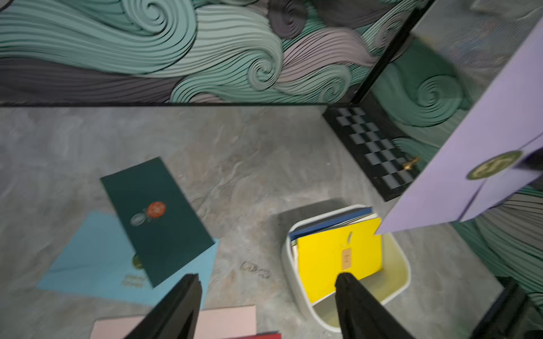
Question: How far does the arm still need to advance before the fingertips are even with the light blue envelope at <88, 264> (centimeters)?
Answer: 13.3 centimeters ahead.

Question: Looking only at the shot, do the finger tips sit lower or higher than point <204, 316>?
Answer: In the shot, the finger tips appear higher than point <204, 316>.

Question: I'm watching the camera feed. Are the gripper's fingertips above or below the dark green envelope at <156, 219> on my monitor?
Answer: In the shot, the gripper's fingertips are below the dark green envelope at <156, 219>.

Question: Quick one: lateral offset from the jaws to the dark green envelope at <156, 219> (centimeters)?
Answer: Around 20.2 centimeters to the left.

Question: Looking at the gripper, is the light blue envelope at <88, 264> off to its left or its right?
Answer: I'm going with left.

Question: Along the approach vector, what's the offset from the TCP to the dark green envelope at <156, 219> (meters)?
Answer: Roughly 0.209 meters.

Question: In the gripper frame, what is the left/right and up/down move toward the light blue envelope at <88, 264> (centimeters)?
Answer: Go 26.8 centimeters to the left and 15.5 centimeters down.

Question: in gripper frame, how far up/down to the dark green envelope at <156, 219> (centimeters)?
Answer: For the arm to point straight at the dark green envelope at <156, 219>, its up/down shift in the gripper's own frame is 13.9 centimeters down.

